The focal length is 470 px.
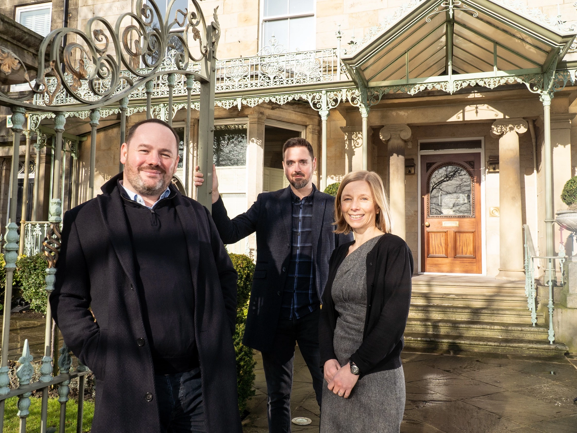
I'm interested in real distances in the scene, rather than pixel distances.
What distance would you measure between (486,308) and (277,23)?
24.3 feet

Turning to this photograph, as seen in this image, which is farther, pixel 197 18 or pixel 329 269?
pixel 197 18

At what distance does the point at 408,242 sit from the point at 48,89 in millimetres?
8854

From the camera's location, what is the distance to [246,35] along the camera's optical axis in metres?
10.6

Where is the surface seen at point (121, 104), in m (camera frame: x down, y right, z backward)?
(-0.57, -0.85, -2.39)

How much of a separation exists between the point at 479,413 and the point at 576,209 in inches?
151

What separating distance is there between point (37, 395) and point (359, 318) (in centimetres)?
396

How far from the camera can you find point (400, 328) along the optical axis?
204cm

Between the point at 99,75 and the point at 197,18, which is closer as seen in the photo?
the point at 99,75

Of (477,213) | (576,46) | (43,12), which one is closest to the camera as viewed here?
(576,46)

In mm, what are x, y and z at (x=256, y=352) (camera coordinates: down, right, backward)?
(1853, -438, -6446)

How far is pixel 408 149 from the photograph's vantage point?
1015cm

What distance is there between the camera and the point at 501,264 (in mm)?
8798

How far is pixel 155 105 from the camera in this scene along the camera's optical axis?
9.40m

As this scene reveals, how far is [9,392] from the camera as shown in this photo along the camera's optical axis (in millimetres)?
1720

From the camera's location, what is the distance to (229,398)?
1925 mm

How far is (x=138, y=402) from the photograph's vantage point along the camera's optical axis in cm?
169

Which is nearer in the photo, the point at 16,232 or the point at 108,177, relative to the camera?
the point at 16,232

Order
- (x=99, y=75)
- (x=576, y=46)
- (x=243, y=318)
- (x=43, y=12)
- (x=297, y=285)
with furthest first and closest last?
(x=43, y=12) > (x=576, y=46) > (x=243, y=318) > (x=297, y=285) > (x=99, y=75)

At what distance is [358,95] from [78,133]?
6951 mm

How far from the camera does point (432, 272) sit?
10070 mm

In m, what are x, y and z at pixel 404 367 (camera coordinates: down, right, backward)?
(1.79, 1.37, -5.64)

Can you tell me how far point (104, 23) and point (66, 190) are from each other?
33.9 ft
